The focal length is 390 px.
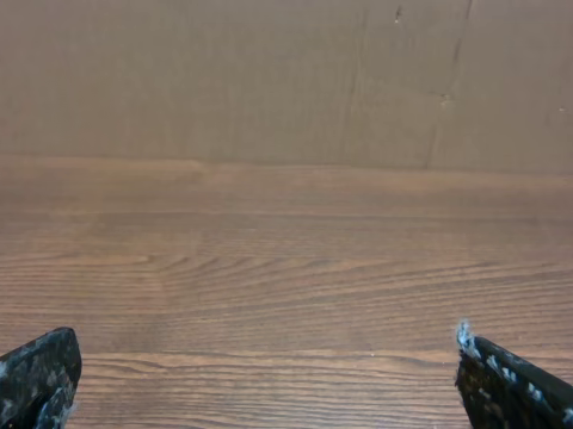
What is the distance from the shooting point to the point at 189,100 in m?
0.573

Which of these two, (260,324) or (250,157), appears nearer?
(260,324)

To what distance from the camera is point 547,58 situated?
0.584m

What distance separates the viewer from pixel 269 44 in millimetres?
545

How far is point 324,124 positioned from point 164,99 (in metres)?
0.245

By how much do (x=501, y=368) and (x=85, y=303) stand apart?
332mm

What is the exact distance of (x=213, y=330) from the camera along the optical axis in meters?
0.313

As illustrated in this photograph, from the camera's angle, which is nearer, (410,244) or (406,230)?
(410,244)

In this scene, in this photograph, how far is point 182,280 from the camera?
0.362 m

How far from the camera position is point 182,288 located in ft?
1.156

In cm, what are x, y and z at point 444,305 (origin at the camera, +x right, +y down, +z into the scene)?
(14.6, 8.5, 36.3)

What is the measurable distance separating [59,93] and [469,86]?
0.612 metres

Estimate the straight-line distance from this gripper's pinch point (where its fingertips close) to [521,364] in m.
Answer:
0.053

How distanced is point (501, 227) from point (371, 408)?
0.339 metres

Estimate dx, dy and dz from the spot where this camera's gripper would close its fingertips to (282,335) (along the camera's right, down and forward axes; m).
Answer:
(0.000, 0.065, 0.221)

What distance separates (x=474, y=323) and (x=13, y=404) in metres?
0.357

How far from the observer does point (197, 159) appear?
0.616m

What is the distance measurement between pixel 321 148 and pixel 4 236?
44.1 cm

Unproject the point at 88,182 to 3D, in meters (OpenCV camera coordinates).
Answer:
(-0.269, -0.043, 0.519)

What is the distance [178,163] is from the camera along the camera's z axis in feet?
1.958

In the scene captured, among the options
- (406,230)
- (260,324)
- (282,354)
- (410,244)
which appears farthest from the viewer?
(406,230)

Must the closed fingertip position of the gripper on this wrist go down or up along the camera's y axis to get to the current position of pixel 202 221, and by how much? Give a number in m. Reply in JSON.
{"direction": "up", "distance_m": 0.026}

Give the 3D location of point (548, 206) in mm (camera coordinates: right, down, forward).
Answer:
(375, -11, 562)

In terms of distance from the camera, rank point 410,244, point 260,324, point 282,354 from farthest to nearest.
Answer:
1. point 410,244
2. point 260,324
3. point 282,354

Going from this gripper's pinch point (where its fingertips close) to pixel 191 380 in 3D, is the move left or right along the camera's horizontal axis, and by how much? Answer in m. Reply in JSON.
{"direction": "left", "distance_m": 0.064}

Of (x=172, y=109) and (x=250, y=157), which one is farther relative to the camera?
(x=250, y=157)

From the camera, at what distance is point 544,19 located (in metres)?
0.557
